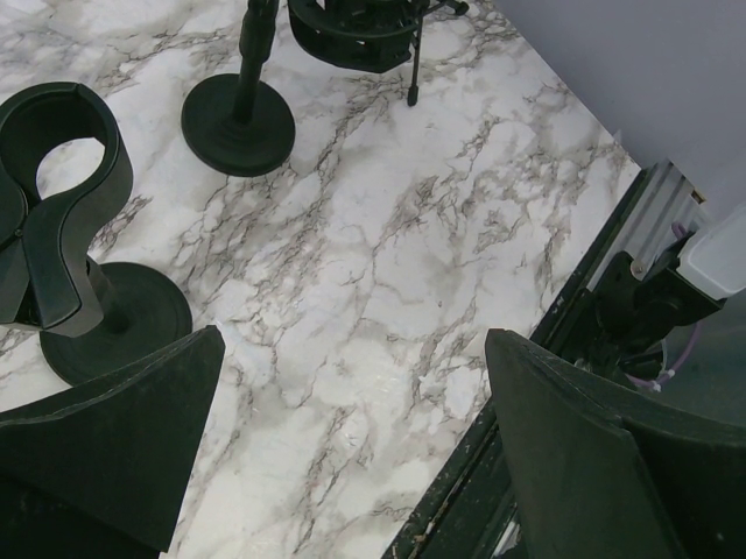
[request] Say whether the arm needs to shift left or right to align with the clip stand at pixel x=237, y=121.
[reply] left
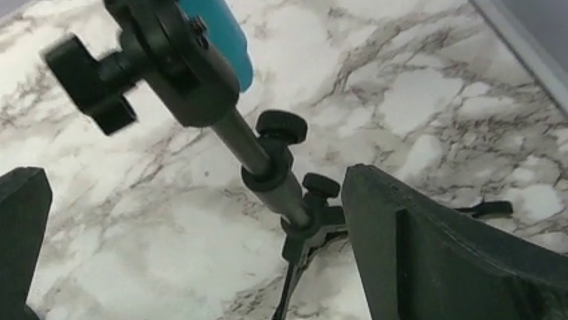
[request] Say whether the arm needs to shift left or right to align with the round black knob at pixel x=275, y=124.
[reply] right
